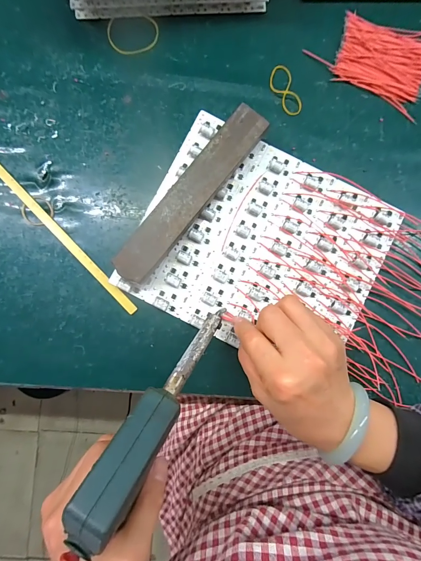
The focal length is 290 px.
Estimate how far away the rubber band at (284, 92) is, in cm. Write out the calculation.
Endpoints: (275, 66), (294, 116)
Real size ≈ 5.8 cm
Size in pixels = √((294 - 275)² + (116 - 66)²) = 53 px
Distance = focal length · real size / size in pixels = 290 · 5.8 / 53 = 31.7 cm
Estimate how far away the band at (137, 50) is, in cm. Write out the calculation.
Endpoints: (106, 36), (159, 36)
Real size ≈ 5.6 cm
Size in pixels = 159 - 106 = 53 px
Distance = focal length · real size / size in pixels = 290 · 5.6 / 53 = 30.6 cm
